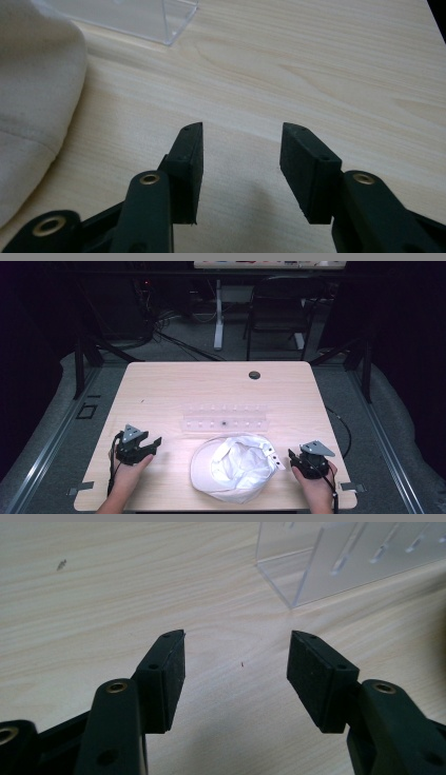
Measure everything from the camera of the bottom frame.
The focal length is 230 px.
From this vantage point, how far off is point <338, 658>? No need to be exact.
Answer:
I'd estimate 82 mm.
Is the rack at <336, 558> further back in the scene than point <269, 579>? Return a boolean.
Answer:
False
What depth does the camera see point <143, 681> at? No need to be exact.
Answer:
Point <143, 681> sits about 75 mm away.
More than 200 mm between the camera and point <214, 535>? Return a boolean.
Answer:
True
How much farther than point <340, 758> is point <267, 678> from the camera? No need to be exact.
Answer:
That's about 28 mm.
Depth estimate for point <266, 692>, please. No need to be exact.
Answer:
Close to 146 mm.
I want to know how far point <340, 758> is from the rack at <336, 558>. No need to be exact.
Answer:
126 mm
